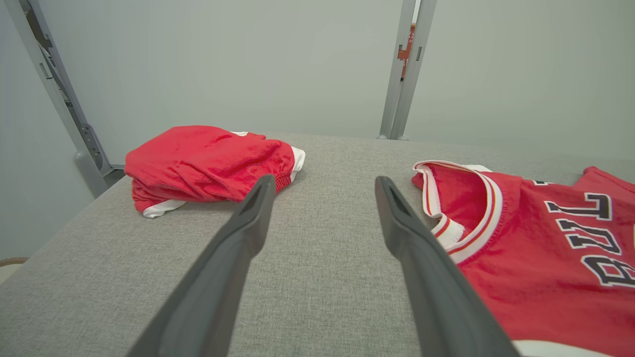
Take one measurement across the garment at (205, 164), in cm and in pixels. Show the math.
Physical span ≈ 18.0 cm
Endpoints: (133, 178), (296, 147)
Apparent span = √((296 - 133)² + (178 - 147)²) = 166 px
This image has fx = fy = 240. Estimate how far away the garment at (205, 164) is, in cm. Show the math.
Distance from the camera = focal length × physical span / apparent span = 240 × 18.0 / 166 = 26.0 cm
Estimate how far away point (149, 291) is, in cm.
19.3
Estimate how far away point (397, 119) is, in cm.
74.0
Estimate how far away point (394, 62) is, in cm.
65.2
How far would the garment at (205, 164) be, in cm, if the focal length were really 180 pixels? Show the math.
Distance from the camera = focal length × physical span / apparent span = 180 × 18.0 / 166 = 19.5 cm
